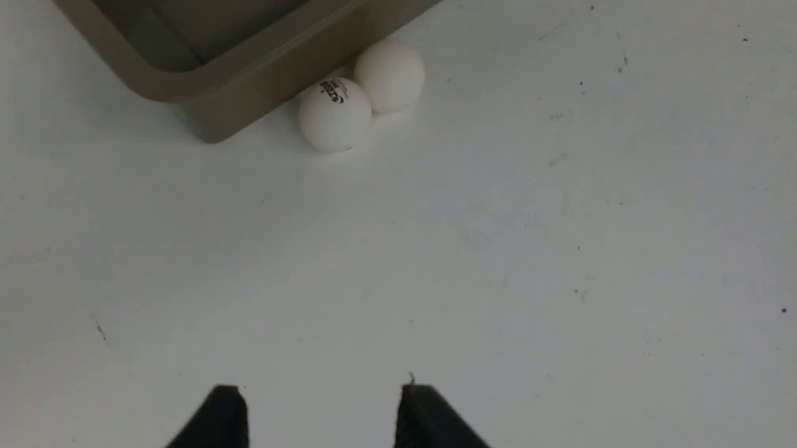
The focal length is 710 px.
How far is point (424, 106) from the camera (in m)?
0.419
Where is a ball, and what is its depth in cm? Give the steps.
Location: (388, 64)
Opposite edges: (374, 44), (409, 104)
Size in the image = sqrt((409 - 374)^2 + (104 - 44)^2) = 69 px
Real size ≈ 3.9 cm
Depth = focal length * real size / size in the image = 710 * 3.9 / 69 = 40.1 cm
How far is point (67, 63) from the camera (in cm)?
44.2
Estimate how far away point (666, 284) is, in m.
0.366
